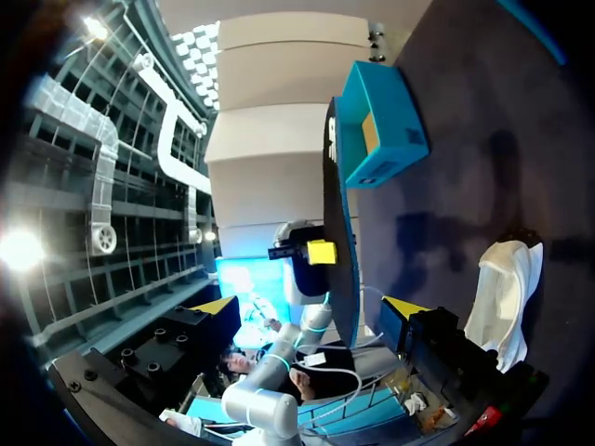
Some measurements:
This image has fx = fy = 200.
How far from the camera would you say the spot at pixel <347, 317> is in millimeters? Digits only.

169

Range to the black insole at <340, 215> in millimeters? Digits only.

170

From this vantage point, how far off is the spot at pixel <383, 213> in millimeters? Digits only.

680

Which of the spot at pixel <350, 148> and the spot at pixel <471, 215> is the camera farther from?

spot at pixel <350, 148>

